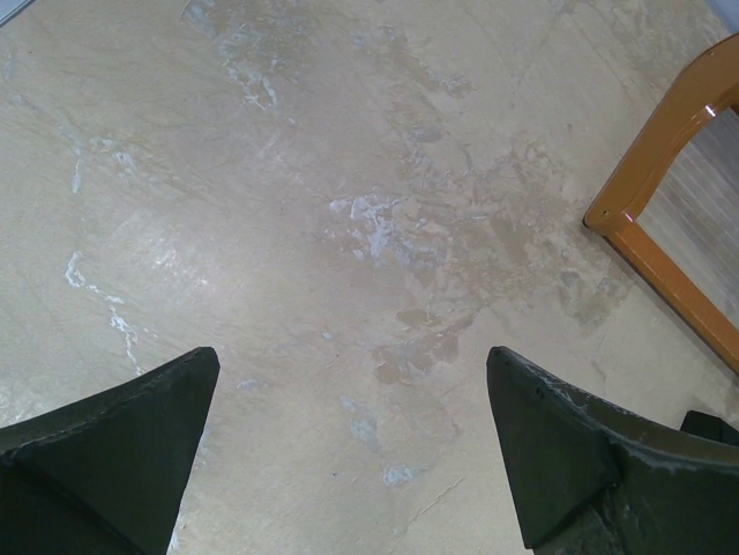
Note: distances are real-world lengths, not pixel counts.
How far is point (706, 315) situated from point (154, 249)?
1.216ft

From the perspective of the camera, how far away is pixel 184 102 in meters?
0.253

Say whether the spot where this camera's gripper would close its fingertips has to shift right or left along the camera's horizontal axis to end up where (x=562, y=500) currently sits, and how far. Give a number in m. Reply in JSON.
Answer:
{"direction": "right", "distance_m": 0.046}

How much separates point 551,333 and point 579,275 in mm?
48

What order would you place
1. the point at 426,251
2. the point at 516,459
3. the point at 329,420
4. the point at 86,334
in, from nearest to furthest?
the point at 516,459 → the point at 86,334 → the point at 329,420 → the point at 426,251

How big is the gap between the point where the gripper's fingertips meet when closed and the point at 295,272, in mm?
127

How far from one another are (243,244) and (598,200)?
0.250 metres

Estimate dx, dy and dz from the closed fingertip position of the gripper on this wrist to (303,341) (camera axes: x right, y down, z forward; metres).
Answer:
(-0.034, 0.010, 0.116)

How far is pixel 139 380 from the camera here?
0.108 m

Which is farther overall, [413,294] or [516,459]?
[413,294]

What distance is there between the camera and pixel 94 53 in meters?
0.242

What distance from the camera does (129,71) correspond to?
0.808 ft

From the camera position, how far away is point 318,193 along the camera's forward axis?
27.2 centimetres

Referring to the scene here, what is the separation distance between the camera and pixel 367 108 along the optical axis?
28.4 cm

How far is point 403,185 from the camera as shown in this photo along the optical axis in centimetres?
28.8

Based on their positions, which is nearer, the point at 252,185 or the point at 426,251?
the point at 252,185

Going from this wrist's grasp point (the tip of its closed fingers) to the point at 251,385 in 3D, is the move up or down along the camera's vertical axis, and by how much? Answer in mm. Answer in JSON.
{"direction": "down", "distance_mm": 34}

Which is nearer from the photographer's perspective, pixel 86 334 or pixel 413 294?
pixel 86 334

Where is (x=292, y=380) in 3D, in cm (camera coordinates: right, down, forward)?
(-4.8, 5.8, 26.2)

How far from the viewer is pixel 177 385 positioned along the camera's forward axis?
115mm

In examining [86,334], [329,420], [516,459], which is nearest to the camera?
[516,459]

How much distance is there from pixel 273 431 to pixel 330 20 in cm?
25.3

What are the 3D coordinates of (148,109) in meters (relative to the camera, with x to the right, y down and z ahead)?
(-0.126, -0.096, 0.248)

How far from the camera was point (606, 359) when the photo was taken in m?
0.325

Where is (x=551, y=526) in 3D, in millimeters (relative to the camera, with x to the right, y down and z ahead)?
(38, 53, 96)

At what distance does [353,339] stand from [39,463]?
209 mm

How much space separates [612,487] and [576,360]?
267 millimetres
